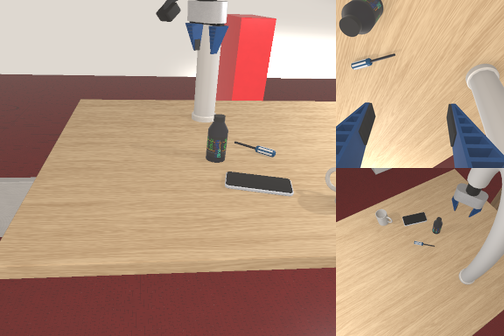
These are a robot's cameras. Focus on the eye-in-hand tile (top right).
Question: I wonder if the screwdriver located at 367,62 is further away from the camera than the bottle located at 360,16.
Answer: Yes

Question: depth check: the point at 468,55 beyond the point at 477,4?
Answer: Yes

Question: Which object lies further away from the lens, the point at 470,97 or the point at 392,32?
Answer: The point at 470,97 is the farther one.

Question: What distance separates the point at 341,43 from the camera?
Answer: About 38.3 centimeters from the camera.

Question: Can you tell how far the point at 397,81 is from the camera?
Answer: Close to 46.0 centimeters.

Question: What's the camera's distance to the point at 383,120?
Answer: About 59.5 centimeters.

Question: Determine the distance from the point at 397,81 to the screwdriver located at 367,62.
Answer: I'd say 10.6 centimeters.

